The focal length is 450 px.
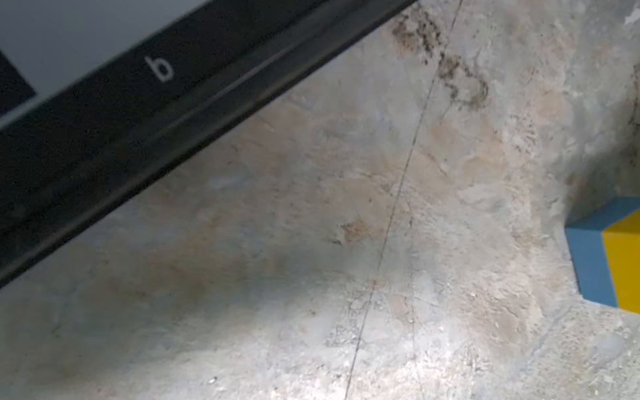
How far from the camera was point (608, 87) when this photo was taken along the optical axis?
16.9 centimetres

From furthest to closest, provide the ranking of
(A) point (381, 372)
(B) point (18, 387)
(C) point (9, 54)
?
(A) point (381, 372), (B) point (18, 387), (C) point (9, 54)

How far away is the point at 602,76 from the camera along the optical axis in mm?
168

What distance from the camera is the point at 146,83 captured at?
9.9 cm

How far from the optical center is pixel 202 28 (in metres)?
0.10

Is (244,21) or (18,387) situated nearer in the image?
(244,21)

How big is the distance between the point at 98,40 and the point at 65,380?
0.09 meters

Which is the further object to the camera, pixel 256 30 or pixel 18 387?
pixel 18 387

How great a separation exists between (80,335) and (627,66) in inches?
8.28

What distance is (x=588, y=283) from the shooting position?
0.17 m

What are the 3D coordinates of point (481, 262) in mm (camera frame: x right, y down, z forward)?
(61, 22, 161)

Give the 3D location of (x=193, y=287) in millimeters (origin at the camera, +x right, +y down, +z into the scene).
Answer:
(-35, 25, 141)

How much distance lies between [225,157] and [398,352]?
0.08m

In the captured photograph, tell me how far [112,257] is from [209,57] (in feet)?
0.21

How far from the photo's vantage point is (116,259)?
13.7 centimetres

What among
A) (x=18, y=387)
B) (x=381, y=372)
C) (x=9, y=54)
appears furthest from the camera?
(x=381, y=372)

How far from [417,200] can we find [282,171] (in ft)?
0.15

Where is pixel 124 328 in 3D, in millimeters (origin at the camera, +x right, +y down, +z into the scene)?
(-53, 35, 138)

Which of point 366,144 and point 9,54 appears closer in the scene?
point 9,54

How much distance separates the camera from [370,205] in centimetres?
15.1

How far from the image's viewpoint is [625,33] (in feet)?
0.55

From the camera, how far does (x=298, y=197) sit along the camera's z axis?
146 millimetres
